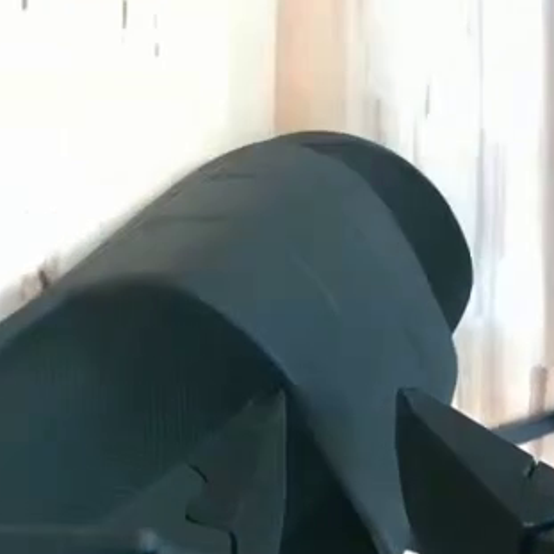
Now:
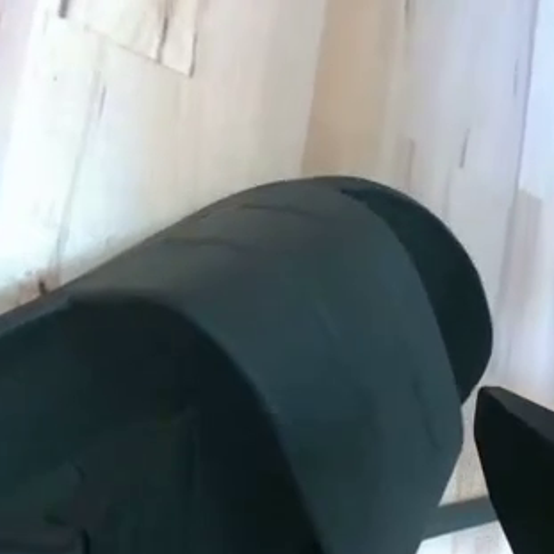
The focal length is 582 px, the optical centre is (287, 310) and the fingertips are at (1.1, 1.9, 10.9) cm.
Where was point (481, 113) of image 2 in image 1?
[440, 58]
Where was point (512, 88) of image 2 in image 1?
[465, 26]
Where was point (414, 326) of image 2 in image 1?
[403, 272]
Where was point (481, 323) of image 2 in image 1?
[464, 268]
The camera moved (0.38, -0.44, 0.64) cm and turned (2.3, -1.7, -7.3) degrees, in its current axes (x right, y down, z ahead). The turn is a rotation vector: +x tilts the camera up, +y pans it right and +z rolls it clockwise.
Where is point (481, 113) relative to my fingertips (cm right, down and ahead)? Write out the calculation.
Match in image 1: (440, 58)
Lens distortion: small
With the camera's turn undone = (440, 58) rotated by (-2.3, 1.7, 7.3) degrees = (485, 105)
Parallax in y = 105 - 113 = -8 px, too small to triangulate
Estimated depth ≈ 25.7 cm
Right of the camera ≈ 8.7 cm
Down from the camera ≈ -8.8 cm
From the fingertips = (right, down, depth) - fingertips = (8.7, -8.8, 25.7) - (1.1, 1.9, 10.9) = (7.6, -10.7, 14.8) cm
Between the fingers? no
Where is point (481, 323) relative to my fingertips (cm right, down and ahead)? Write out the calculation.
Match in image 1: (464, 268)
Lens distortion: small
With the camera's turn undone = (464, 268) rotated by (-2.3, 1.7, 7.3) degrees = (485, 315)
Parallax in y = 315 - 323 = -8 px, too small to triangulate
Estimated depth ≈ 20.5 cm
Right of the camera = (x - centre x) × depth / focal length = (481 - 287) × 20.5 / 582 = 6.8 cm
Down from the camera = (y - centre y) × depth / focal length = (323 - 310) × 20.5 / 582 = 0.5 cm
From the fingertips = (right, down, depth) - fingertips = (6.8, 0.5, 20.5) - (1.1, 1.9, 10.9) = (5.7, -1.4, 9.6) cm
Between the fingers? no
